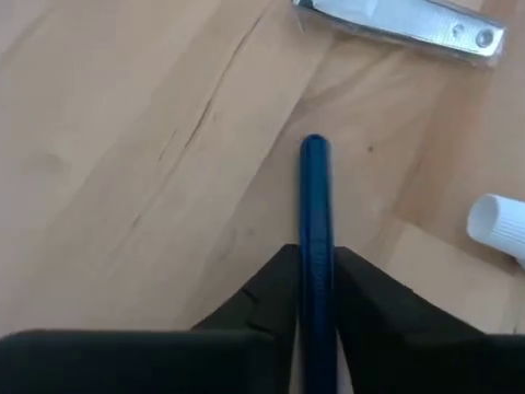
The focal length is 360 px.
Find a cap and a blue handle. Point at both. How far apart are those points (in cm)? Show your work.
Cap: at (511, 223), depth ~ 9.7 cm
Blue handle: at (318, 339), depth ~ 9.1 cm
Difference across the image ~ 6.1 cm
Depth difference = 9.7 - 9.1 = 0.6 cm
Straight-line distance = sqrt(difference across the image**2 + depth difference**2) = sqrt(6.1**2 + 0.6**2) = 6.1 cm
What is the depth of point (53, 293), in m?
0.10
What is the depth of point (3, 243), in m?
0.10
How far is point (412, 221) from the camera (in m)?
0.11
